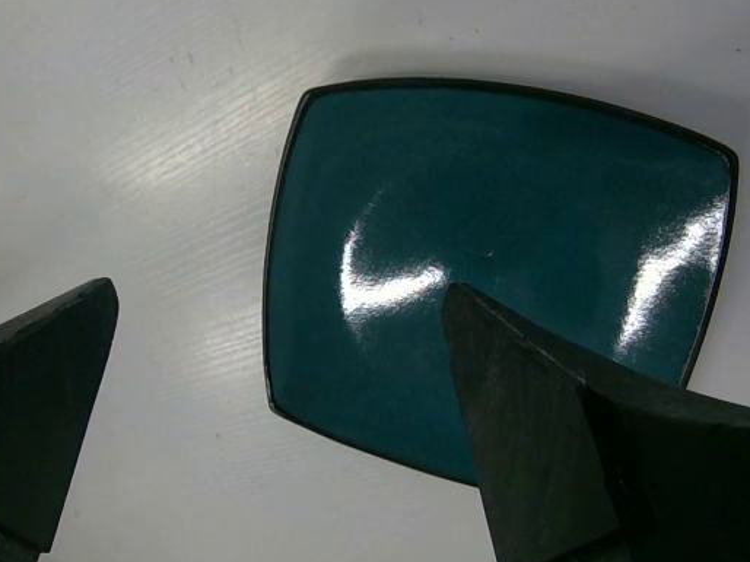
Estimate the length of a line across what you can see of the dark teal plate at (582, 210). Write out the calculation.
True span: about 18.7 cm
Edges: (268, 242), (706, 324)
Span in the image = sqrt((706 - 268)^2 + (324 - 242)^2) = 446 px
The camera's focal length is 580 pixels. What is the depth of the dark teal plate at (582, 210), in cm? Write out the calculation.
Depth = focal length * true span / span in the image = 580 * 18.7 / 446 = 24.3 cm
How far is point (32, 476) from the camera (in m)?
0.10
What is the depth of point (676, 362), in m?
0.23
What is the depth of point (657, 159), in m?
0.22
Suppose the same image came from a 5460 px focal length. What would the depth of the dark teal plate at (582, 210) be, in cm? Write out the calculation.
Depth = focal length * true span / span in the image = 5460 * 18.7 / 446 = 228.9 cm
